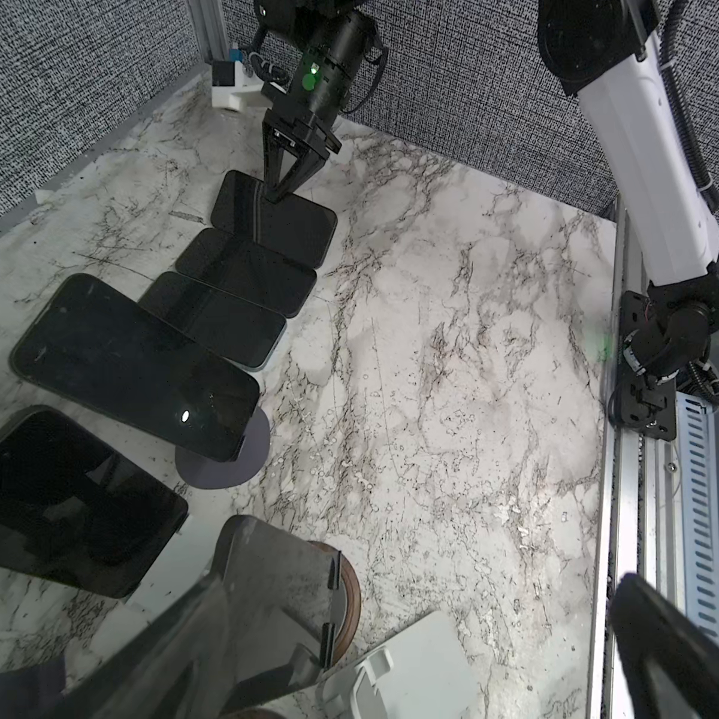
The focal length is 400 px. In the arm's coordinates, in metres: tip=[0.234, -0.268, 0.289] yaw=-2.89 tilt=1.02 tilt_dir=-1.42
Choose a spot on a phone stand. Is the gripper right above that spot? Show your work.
Phone stand: pixel (202, 473)
Spot straight below the gripper: (358, 624)
Offset right in the picture ~ -0.147 m
Offset up in the picture ~ 0.112 m
Picture right, in the arm's axes = (cos(yaw), sin(yaw)) = (cos(-2.89), sin(-2.89)) = (-0.969, -0.249)
Picture up, in the arm's axes = (-sin(yaw), cos(yaw)) = (0.249, -0.969)
Move = offset right * picture right + offset up * picture up = -0.147 * (-0.969, -0.249) + 0.112 * (0.249, -0.969) = (0.170, -0.072) m
Target = tip + move = (0.234, -0.268) + (0.170, -0.072) = (0.404, -0.340) m
Length of the move = sqrt(0.170**2 + (-0.072)**2) = 0.185 m
Lined up (within 0.02 m)? 0.185 >= 0.02, so no
